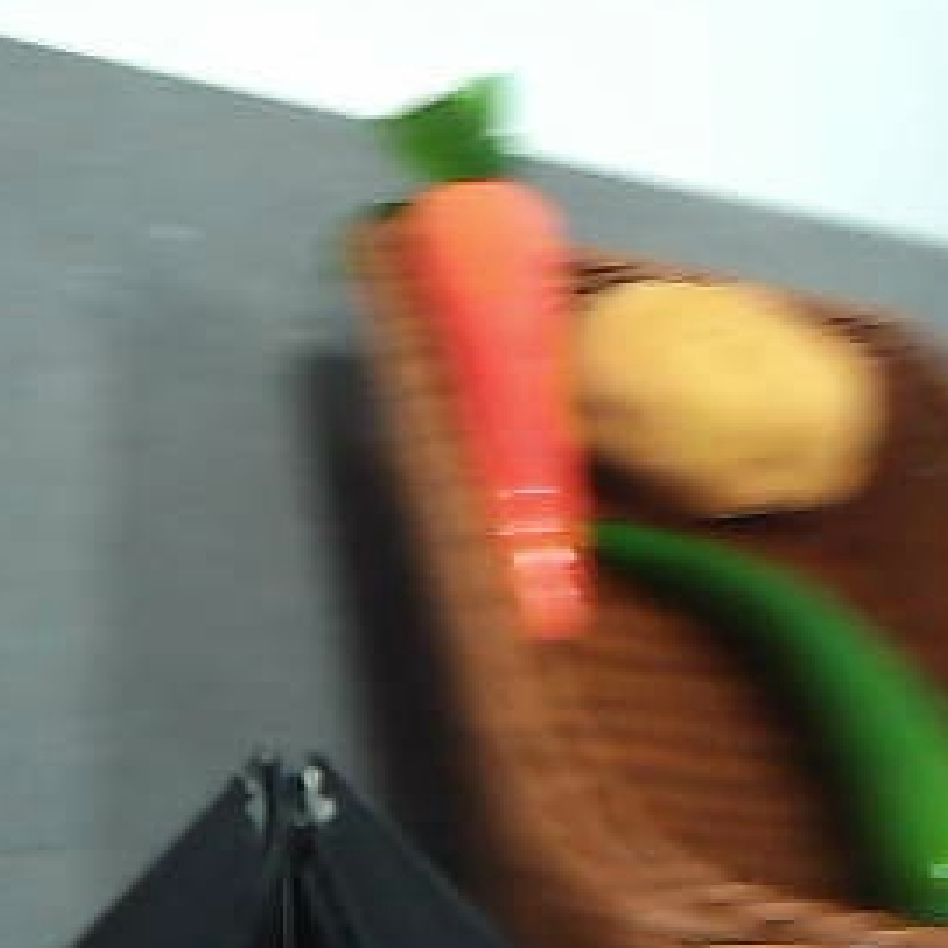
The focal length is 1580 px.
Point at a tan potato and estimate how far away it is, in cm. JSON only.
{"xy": [725, 397], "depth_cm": 42.8}
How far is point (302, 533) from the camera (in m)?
0.416
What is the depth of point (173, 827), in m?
0.311
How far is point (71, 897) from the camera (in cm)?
28.9
